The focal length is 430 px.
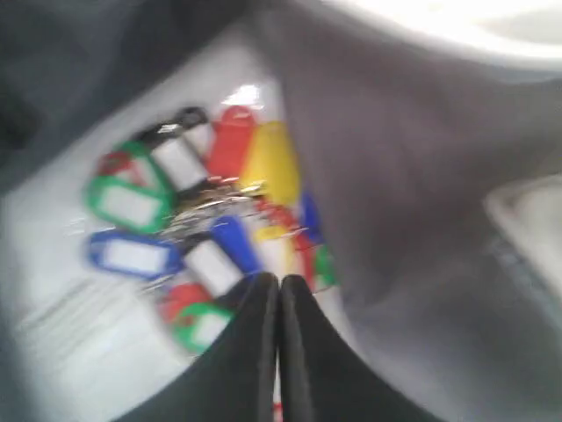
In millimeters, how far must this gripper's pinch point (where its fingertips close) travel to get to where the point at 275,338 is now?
32

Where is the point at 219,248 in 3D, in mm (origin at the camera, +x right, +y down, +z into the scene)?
(-32, 29, 229)

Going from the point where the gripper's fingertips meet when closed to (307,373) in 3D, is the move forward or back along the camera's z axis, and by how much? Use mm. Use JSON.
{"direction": "back", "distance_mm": 48}

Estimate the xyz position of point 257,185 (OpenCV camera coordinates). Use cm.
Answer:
(-1.2, -0.4, 23.5)

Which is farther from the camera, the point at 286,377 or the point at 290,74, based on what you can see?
the point at 290,74

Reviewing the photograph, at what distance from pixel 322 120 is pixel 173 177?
0.085 metres

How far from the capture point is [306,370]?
0.239 ft

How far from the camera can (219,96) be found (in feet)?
0.793

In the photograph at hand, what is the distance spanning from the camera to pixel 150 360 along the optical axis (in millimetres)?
216

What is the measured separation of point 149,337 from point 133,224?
0.187ft

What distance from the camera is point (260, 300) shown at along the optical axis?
0.099 meters

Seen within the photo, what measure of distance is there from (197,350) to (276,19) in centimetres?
17.7

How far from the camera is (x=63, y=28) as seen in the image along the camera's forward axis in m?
0.178

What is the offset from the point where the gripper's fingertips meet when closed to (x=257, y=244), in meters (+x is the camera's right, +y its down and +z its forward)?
(-0.012, -0.004, 0.111)

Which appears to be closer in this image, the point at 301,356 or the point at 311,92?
the point at 301,356

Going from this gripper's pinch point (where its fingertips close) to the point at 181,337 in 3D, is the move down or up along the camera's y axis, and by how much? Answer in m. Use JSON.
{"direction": "down", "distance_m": 0.041}

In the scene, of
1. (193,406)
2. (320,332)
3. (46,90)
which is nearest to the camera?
(193,406)

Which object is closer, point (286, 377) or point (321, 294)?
point (286, 377)

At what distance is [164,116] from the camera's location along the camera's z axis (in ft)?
0.775

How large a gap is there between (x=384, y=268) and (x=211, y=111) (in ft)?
0.411

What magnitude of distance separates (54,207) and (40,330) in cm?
6.0

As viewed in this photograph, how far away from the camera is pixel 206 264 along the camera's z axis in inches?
8.92

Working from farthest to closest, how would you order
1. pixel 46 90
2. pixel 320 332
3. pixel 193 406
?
pixel 46 90
pixel 320 332
pixel 193 406

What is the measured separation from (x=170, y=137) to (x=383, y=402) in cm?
19.6

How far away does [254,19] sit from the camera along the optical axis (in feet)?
0.782

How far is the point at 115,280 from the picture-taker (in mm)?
219

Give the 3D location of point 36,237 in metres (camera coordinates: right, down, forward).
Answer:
(-0.122, 0.023, 0.219)
